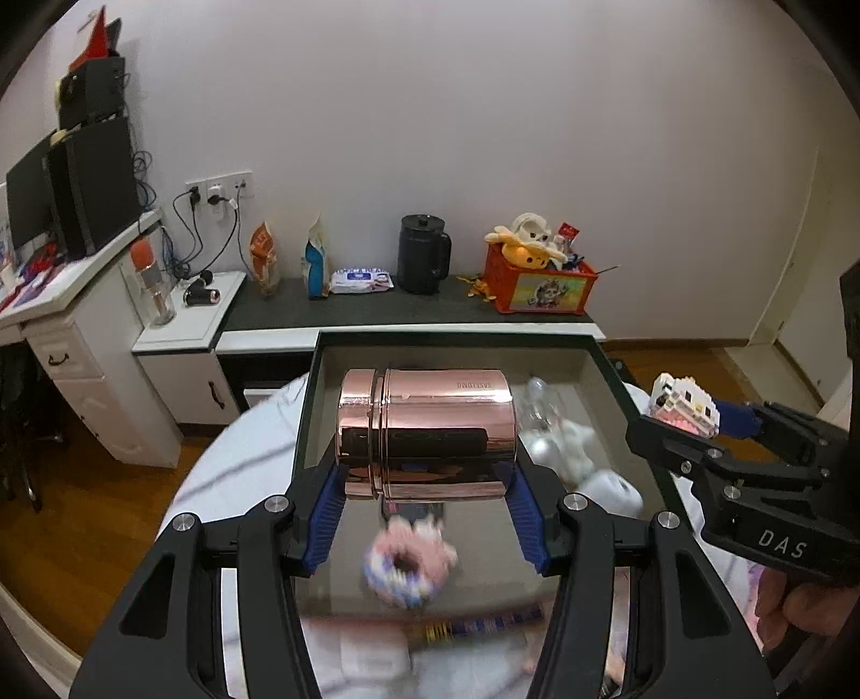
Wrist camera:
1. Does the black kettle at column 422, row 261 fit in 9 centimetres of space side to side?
No
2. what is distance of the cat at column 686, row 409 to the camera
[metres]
Around 0.122 metres
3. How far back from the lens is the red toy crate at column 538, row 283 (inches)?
Around 37.0 inches
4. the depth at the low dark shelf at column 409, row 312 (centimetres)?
Around 95.7 centimetres
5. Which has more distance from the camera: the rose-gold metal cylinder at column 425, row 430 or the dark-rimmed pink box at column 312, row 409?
The dark-rimmed pink box
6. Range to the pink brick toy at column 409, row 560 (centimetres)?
Around 17.9 centimetres
